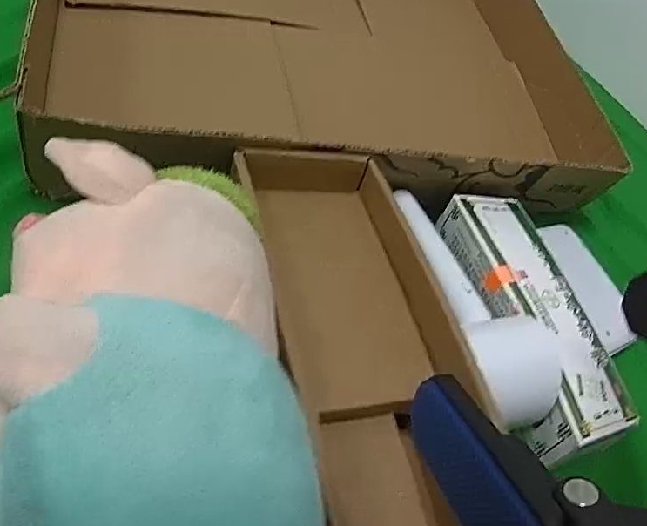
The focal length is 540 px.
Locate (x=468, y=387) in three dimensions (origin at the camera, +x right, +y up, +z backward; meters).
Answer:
(0.062, -0.052, -0.216)

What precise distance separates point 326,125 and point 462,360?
0.725 feet

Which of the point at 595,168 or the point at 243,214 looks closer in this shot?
the point at 243,214

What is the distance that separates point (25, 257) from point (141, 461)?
0.085 meters

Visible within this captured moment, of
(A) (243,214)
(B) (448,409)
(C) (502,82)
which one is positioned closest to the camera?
(B) (448,409)

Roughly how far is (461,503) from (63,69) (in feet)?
1.149

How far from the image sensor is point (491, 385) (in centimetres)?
23.5

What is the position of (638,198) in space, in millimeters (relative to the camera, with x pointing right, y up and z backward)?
(384, 64, -559)

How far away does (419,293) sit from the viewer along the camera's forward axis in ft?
0.828

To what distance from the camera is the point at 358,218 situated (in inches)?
11.36

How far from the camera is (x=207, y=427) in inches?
4.82

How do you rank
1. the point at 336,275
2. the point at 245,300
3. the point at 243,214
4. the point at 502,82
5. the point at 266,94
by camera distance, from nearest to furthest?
the point at 245,300 < the point at 243,214 < the point at 336,275 < the point at 266,94 < the point at 502,82

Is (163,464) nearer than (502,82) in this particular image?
Yes

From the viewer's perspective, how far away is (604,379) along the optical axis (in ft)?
0.895

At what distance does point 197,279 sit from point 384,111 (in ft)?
0.984

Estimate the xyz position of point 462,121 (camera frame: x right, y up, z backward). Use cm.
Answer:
(12.7, 11.9, -45.2)

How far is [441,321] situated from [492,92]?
335 millimetres

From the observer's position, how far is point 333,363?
22.5 cm

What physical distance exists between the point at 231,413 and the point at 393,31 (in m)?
0.444

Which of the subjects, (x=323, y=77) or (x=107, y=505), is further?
(x=323, y=77)

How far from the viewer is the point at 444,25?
0.520m

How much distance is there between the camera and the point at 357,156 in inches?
11.51

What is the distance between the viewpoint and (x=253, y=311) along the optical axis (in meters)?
0.168
